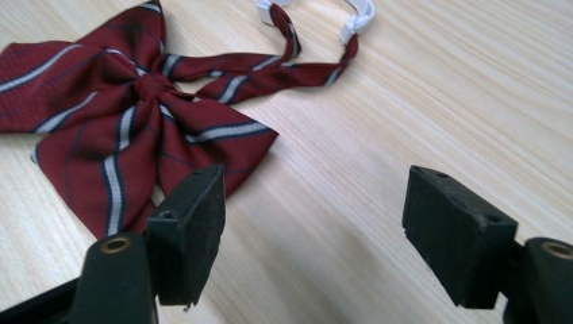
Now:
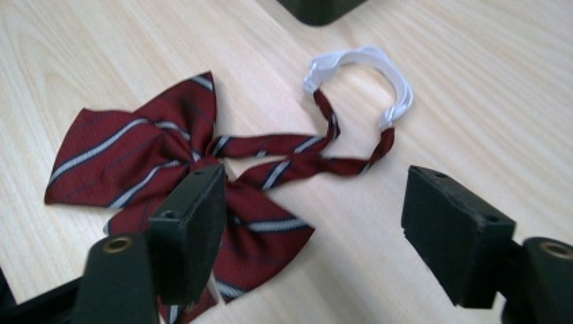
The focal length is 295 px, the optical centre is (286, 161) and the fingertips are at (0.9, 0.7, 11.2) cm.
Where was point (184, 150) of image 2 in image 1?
[128, 69]
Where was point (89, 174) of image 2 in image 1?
[15, 100]
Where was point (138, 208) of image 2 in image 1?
[72, 130]
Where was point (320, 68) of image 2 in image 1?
out of view
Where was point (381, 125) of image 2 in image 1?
[344, 38]
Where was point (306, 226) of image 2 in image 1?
[267, 129]
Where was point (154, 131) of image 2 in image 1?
[92, 51]
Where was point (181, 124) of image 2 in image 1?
[125, 48]
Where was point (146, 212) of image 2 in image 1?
[82, 135]
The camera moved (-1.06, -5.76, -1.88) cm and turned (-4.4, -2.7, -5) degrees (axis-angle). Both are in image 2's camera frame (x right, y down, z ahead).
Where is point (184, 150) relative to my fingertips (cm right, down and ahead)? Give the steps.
In image 1: (128, 69)
Lens distortion: small
With the camera's turn undone = (128, 69) rotated by (4.4, 2.7, 5) degrees = (151, 33)
Parallax in y = 33 − 150 = -117 px
Pixels from centre = 33 − 161 = -128 px
Depth = (focal length × move down − pixels from centre × move ahead) / parallax = (295 × (-5.76) − (-128) × (-1.88)) / (-117) = (-1699.2 − 240.64) / (-117) = -1939.84 / (-117) = 16.6 cm
Right of the camera = (x − centre x) × depth / focal length = (184 − 286) × 16.6 / 295 = -5.7 cm
Down from the camera = (y − centre y) × depth / focal length = (150 − 161) × 16.6 / 295 = -0.6 cm
Offset = (right, down, depth) − fingertips = (-5.7, -0.6, 16.6) − (0.9, 0.7, 11.2) = (-6.6, -1.3, 5.4) cm
Between the fingers? no
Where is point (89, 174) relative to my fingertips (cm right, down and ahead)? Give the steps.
In image 1: (15, 100)
Lens distortion: small
With the camera's turn undone = (15, 100) rotated by (4.4, 2.7, 5) degrees = (41, 56)
Parallax in y = 56 − 174 = -118 px
Pixels from centre = 56 − 161 = -105 px
Depth = (focal length × move down − pixels from centre × move ahead) / parallax = (295 × (-5.76) − (-105) × (-1.88)) / (-118) = (-1699.2 − 197.4) / (-118) = -1896.6 / (-118) = 16.1 cm
Right of the camera = (x − centre x) × depth / focal length = (89 − 286) × 16.1 / 295 = -10.8 cm
Down from the camera = (y − centre y) × depth / focal length = (174 − 161) × 16.1 / 295 = 0.7 cm
Offset = (right, down, depth) − fingertips = (-10.8, 0.7, 16.1) − (0.9, 0.7, 11.2) = (-11.7, 0.0, 4.9) cm
Between the fingers? no
